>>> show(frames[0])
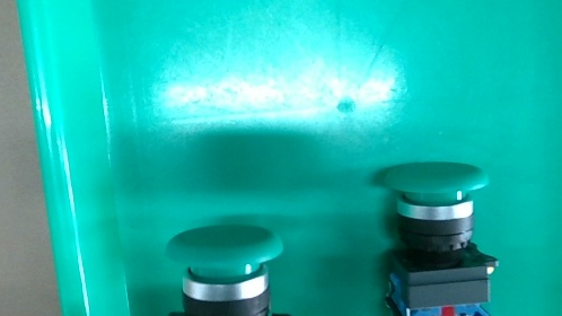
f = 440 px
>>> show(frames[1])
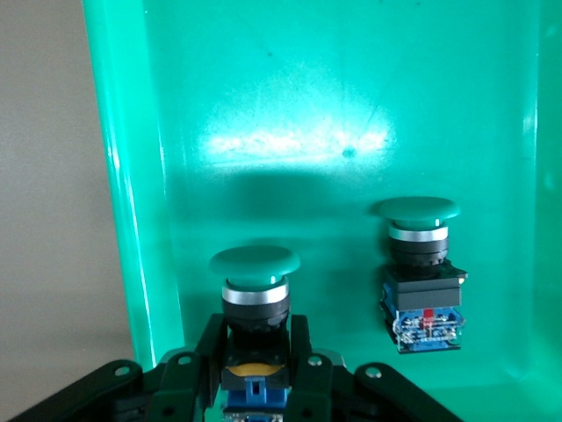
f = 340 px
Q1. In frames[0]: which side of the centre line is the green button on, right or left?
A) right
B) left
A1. A) right

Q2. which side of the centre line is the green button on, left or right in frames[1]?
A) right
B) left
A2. A) right

